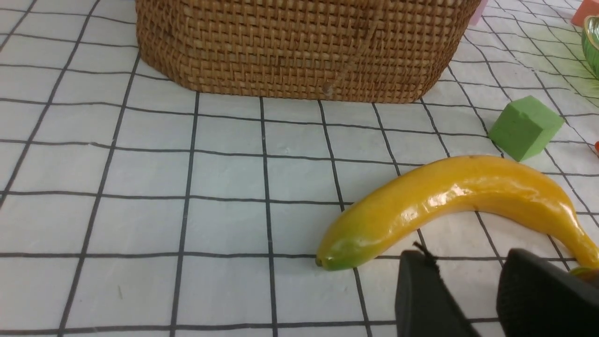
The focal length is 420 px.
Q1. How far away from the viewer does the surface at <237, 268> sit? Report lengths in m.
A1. 0.230

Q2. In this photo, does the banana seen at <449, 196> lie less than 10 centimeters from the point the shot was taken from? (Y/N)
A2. N

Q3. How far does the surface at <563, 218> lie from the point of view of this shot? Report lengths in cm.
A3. 27.2

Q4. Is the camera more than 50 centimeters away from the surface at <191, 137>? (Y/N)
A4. N

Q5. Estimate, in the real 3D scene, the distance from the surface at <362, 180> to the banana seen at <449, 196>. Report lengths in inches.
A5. 2.4

